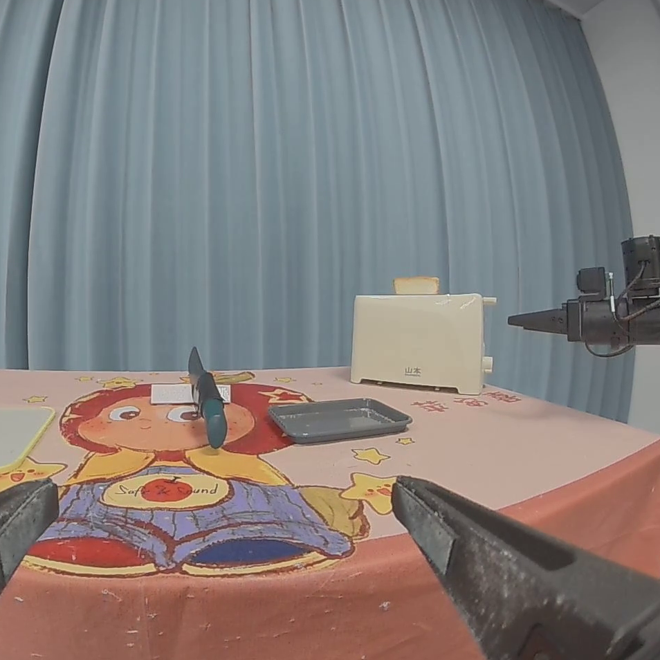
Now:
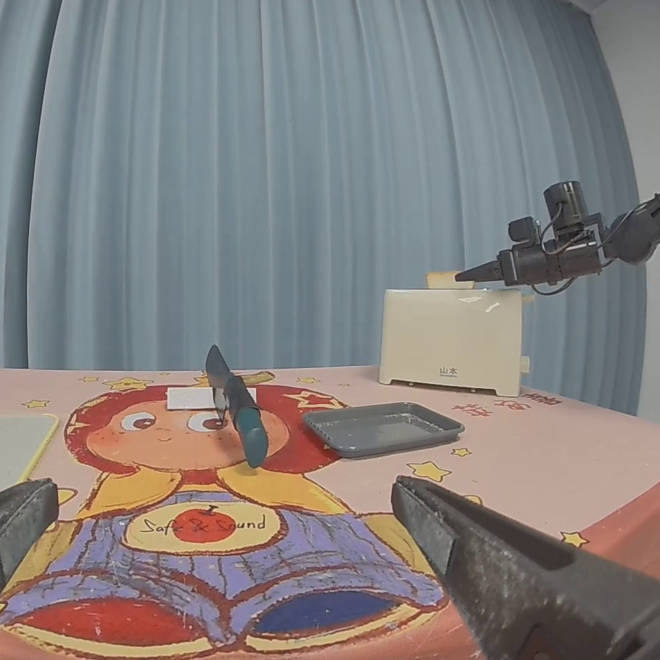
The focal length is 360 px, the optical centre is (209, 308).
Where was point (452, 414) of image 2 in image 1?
[406, 408]
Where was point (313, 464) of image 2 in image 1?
[269, 448]
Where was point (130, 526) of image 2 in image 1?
[107, 490]
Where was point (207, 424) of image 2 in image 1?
[184, 416]
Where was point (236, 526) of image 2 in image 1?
[192, 491]
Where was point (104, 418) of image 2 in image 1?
[95, 411]
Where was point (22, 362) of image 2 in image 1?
[22, 363]
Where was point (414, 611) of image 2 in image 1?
[321, 557]
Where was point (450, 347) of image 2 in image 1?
[413, 349]
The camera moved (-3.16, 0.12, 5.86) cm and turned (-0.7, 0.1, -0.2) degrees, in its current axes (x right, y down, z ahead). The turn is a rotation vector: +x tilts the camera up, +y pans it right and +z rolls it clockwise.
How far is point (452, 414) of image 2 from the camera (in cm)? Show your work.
Same point in image 1: (406, 408)
Lens distortion: too large to triangulate
Depth ≈ 39.6 cm
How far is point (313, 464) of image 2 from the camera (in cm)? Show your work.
Same point in image 1: (269, 448)
Lens distortion: too large to triangulate
Depth ≈ 29.5 cm
